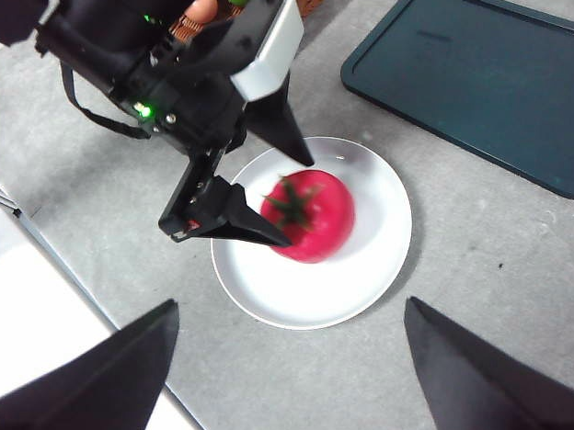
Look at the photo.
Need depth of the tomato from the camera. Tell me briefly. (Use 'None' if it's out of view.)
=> That's 33.1 cm.
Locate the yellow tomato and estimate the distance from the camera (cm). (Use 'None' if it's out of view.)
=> None
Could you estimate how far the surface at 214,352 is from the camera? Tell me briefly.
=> Looks like 37.1 cm.
